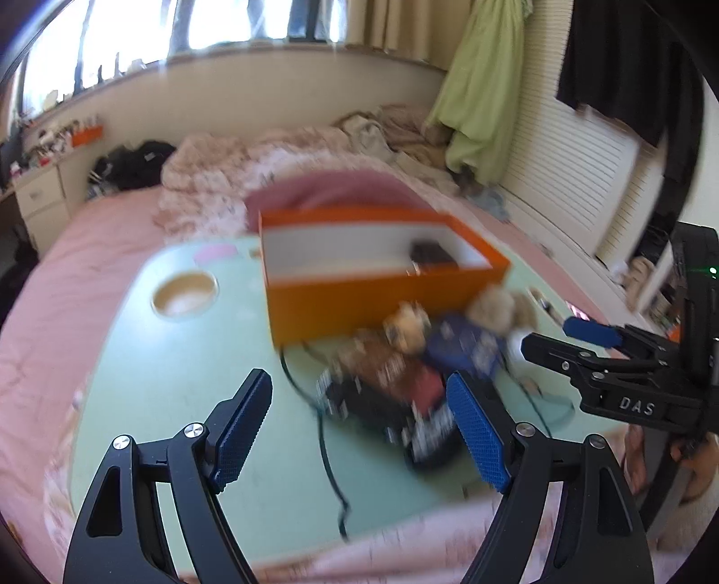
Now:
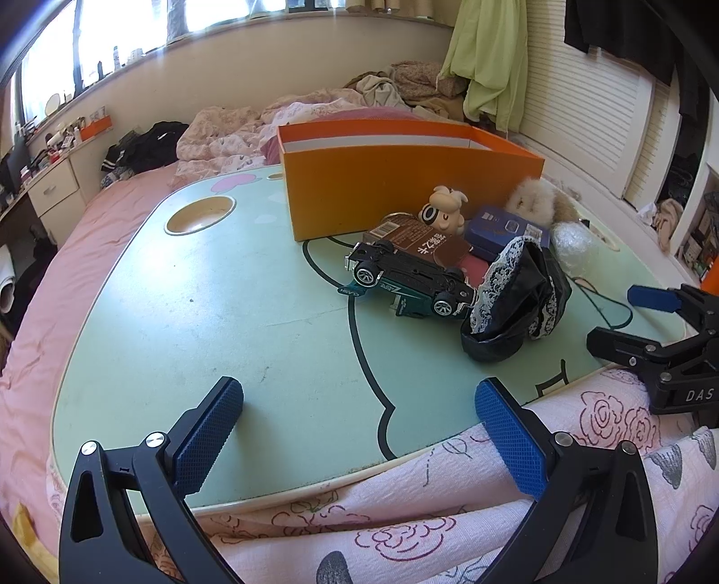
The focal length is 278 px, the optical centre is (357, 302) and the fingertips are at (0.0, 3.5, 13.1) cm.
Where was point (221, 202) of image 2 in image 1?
[204, 280]
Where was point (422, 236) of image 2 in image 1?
[384, 362]
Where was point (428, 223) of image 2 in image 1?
[391, 344]
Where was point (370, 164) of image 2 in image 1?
[346, 294]
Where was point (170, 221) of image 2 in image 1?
[155, 293]
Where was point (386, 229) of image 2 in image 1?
[354, 358]
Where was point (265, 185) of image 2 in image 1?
[245, 266]
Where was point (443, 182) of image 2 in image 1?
[408, 297]
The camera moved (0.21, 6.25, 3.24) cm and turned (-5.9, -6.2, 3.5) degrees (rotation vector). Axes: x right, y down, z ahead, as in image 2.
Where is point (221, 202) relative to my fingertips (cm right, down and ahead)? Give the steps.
Same point in image 1: (204, 280)
Lens distortion: too large to triangulate
Depth by eye ~ 25.7 cm
Right of the camera ~ -14.5 cm
Down from the camera ~ -10.6 cm
Offset = (right, down, depth) - fingertips = (-14.5, -10.6, 25.7) - (0.0, 3.5, 13.1) = (-14.5, -14.1, 12.6) cm
Would closing now pinch that exact spot? no
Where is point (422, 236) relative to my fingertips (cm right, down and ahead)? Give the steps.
Same point in image 1: (384, 362)
Lens distortion: small
With the camera's turn undone = (384, 362) rotated by (5.9, 6.2, -3.5) degrees = (417, 331)
Disparity in y = 331 - 236 = 95 px
Pixels from centre = 331 - 302 = 29 px
Depth = (focal length * move down - pixels from centre * move ahead) / disparity = (278 * 6.25 - 29 * 3.24) / 95 = (1737.5 - 93.96) / 95 = 1643.54 / 95 = 17.3 cm
Right of the camera ~ 4.2 cm
Down from the camera ~ -4.3 cm
Offset = (right, down, depth) - fingertips = (4.2, -4.3, 17.3) - (0.0, 3.5, 13.1) = (4.2, -7.8, 4.2) cm
Would closing now pinch that exact spot? no
